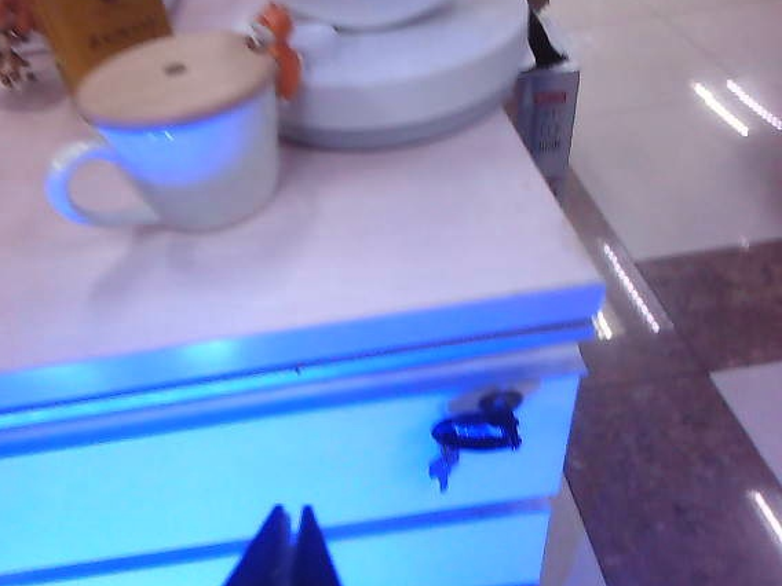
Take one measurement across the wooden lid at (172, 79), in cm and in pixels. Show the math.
Real size ≈ 10.3 cm
Edges: (76, 94), (274, 65)
Size in pixels = sqrt((274 - 76)^2 + (94 - 65)^2) = 200 px
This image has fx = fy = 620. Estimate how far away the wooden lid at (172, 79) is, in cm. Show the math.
Distance from the camera = focal length * real size / size in pixels = 620 * 10.3 / 200 = 31.9 cm
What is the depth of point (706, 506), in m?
0.964
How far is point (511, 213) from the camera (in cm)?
33.5
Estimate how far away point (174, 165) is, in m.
0.313
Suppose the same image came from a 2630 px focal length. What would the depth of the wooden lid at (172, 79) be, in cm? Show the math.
Distance from the camera = focal length * real size / size in pixels = 2630 * 10.3 / 200 = 135.4 cm
